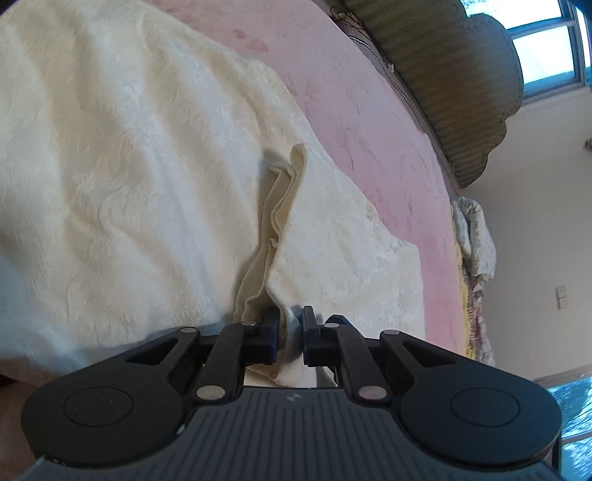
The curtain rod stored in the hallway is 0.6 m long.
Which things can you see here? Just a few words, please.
Gripper, cream fabric, pink bed cover, headboard, window, wall switch
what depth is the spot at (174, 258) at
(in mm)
about 113 millimetres
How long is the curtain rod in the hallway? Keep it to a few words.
0.6 m
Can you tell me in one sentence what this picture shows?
A black robotic gripper is pinching a fold of cream fabric on a bed with a pink cover, with a headboard, a pale wall and a window beyond.
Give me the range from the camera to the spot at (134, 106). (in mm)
about 108 millimetres
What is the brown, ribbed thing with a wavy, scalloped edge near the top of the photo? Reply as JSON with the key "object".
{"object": "headboard"}
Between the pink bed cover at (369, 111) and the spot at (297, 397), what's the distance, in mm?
about 503 millimetres
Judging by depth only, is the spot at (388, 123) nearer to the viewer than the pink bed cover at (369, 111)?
no
